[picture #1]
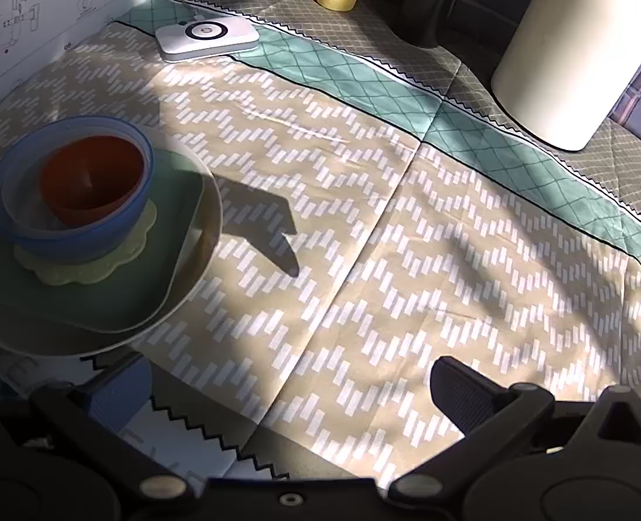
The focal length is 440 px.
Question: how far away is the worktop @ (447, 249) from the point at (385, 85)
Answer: About 7.9 in.

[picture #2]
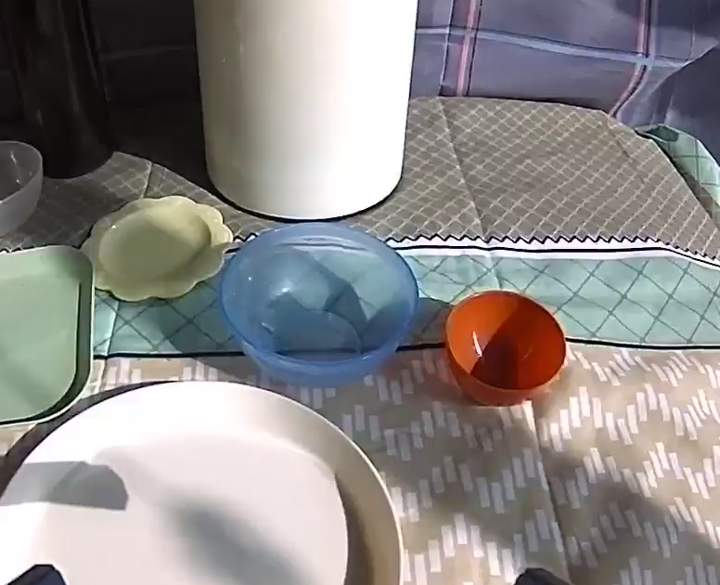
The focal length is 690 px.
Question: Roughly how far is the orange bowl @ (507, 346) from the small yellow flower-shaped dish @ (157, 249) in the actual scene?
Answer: About 9.1 in.

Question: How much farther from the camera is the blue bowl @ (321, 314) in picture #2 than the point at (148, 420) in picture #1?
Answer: 8.2 in.

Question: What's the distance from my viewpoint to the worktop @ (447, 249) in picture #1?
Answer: About 12.5 in.

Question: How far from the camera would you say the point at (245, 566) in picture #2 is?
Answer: About 11.5 in.

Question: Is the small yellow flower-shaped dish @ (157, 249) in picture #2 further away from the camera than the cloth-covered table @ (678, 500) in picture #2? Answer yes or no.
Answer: Yes.

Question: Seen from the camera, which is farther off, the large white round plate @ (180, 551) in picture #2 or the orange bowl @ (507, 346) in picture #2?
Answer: The orange bowl.

